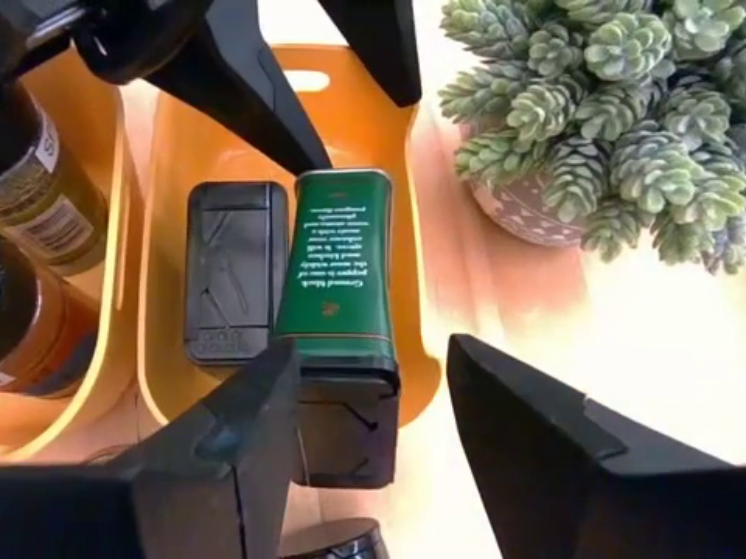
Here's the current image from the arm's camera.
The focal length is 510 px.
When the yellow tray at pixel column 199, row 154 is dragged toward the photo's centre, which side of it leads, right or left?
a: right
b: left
a: right

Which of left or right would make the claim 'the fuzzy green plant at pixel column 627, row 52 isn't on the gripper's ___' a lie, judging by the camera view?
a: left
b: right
b: right

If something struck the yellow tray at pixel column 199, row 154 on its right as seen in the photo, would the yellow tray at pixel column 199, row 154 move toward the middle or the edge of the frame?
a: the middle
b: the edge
b: the edge

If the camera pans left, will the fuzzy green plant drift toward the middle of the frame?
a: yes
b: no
b: no

